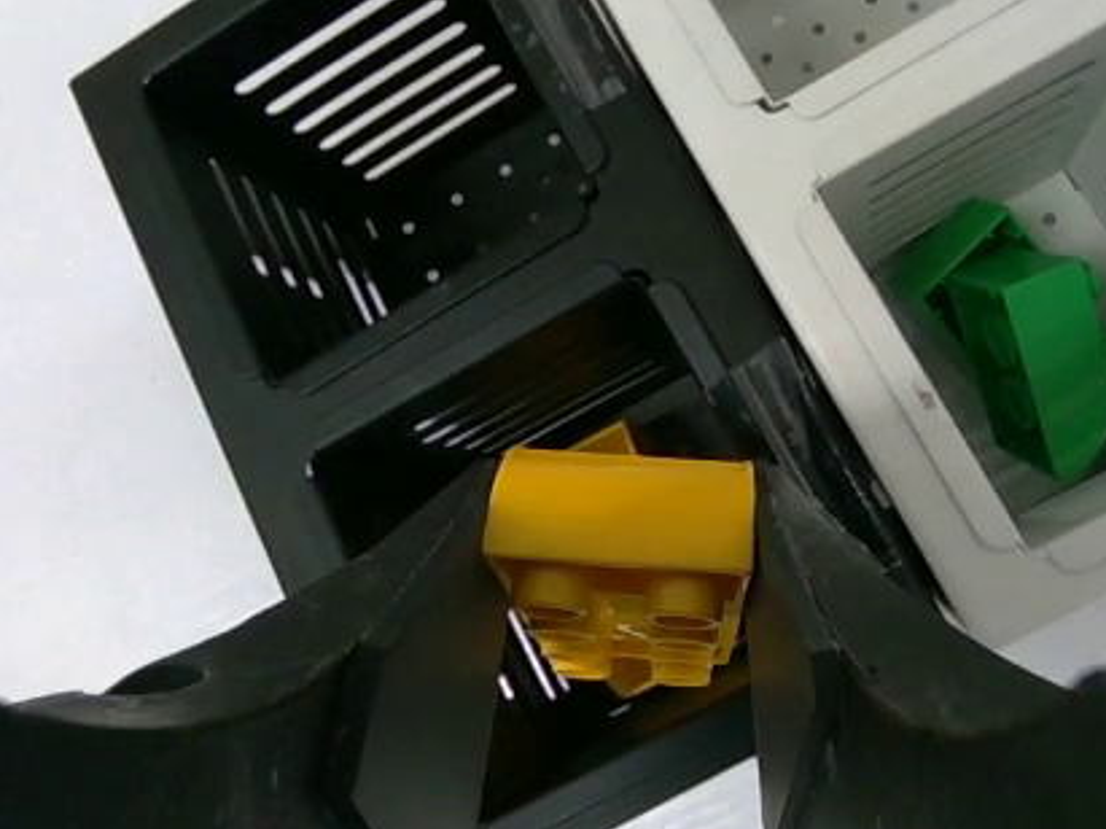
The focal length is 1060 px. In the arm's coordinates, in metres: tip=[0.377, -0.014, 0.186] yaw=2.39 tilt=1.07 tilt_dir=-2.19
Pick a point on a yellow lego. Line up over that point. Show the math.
Yellow lego: pixel (617, 550)
Spot straight below the gripper: (625, 491)
Error right in the picture ~ 0.005 m
Error up in the picture ~ -0.008 m
Picture right, in the arm's axes = (cos(yaw), sin(yaw)) = (cos(2.39), sin(2.39)) = (-0.731, 0.683)
Picture up, in the arm's axes = (-sin(yaw), cos(yaw)) = (-0.683, -0.731)
Move = error right * picture right + error up * picture up = 0.005 * (-0.731, 0.683) + (-0.008) * (-0.683, -0.731) = (0.002, 0.009) m
New position = tip + move = (0.377, -0.014) + (0.002, 0.009) = (0.379, -0.005) m
Distance to move = sqrt(0.002**2 + 0.009**2) = 0.009 m
Already lined up (within 0.02 m)? 0.009 < 0.02, so yes
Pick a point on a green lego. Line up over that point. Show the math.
Green lego: pixel (1040, 351)
Spot straight below the gripper: (625, 491)
Error right in the picture ~ 0.067 m
Error up in the picture ~ 0.035 m
Picture right, in the arm's axes = (cos(yaw), sin(yaw)) = (cos(2.39), sin(2.39)) = (-0.731, 0.683)
Picture up, in the arm's axes = (-sin(yaw), cos(yaw)) = (-0.683, -0.731)
Move = error right * picture right + error up * picture up = 0.067 * (-0.731, 0.683) + 0.035 * (-0.683, -0.731) = (-0.073, 0.020) m
New position = tip + move = (0.377, -0.014) + (-0.073, 0.020) = (0.304, 0.006) m
Distance to move = sqrt((-0.073)**2 + 0.020**2) = 0.076 m
Already lined up (within 0.02 m)? 0.076 >= 0.02, so no
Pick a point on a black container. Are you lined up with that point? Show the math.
Black container: pixel (437, 243)
Spot straight below the gripper: (625, 491)
Error right in the picture ~ -0.098 m
Error up in the picture ~ 0.083 m
Picture right, in the arm's axes = (cos(yaw), sin(yaw)) = (cos(2.39), sin(2.39)) = (-0.731, 0.683)
Picture up, in the arm's axes = (-sin(yaw), cos(yaw)) = (-0.683, -0.731)
Move = error right * picture right + error up * picture up = -0.098 * (-0.731, 0.683) + 0.083 * (-0.683, -0.731) = (0.015, -0.128) m
New position = tip + move = (0.377, -0.014) + (0.015, -0.128) = (0.392, -0.142) m
Distance to move = sqrt(0.015**2 + (-0.128)**2) = 0.129 m
Lined up (within 0.02 m)? 0.129 >= 0.02, so no
